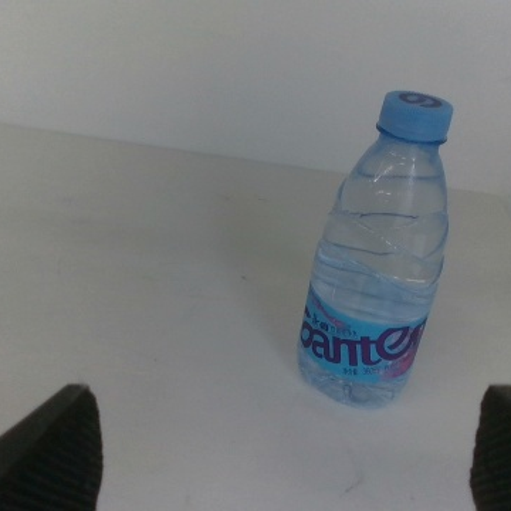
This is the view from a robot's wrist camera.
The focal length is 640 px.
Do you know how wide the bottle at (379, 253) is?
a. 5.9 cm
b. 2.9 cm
a
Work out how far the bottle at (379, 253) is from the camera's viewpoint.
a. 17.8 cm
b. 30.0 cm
b
